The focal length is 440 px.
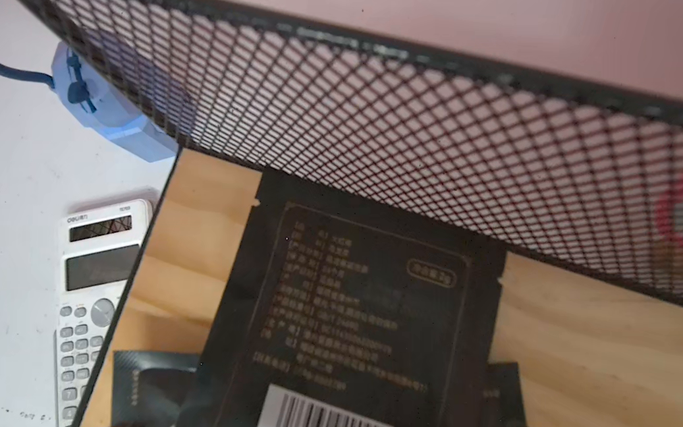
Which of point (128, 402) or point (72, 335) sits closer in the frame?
point (128, 402)

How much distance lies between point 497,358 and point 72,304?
302mm

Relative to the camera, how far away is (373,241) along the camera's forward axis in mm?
144

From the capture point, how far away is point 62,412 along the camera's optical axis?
11.95 inches

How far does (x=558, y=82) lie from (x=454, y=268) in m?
0.079

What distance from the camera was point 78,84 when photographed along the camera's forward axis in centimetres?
25.5

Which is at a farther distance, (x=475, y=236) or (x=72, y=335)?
(x=72, y=335)

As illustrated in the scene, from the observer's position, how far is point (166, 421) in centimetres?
13.7

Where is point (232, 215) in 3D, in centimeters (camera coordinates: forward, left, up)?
(15.4, 3.8, -0.1)

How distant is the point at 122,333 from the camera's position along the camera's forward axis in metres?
0.151

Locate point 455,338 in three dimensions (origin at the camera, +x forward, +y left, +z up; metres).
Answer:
(0.135, -0.034, -0.035)

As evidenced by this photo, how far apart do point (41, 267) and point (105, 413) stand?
0.814 feet

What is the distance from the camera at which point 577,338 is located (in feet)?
0.439

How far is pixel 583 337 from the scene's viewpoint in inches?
5.26

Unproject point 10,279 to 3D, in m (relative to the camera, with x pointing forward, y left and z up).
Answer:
(0.340, 0.257, -0.047)

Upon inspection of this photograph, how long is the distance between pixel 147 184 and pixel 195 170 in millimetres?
201

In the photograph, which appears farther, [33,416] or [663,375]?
[33,416]

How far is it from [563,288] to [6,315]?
38.3 cm

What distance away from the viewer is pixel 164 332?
149 millimetres

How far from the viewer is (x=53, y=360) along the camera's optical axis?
1.068 ft

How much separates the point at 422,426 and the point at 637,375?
0.208ft
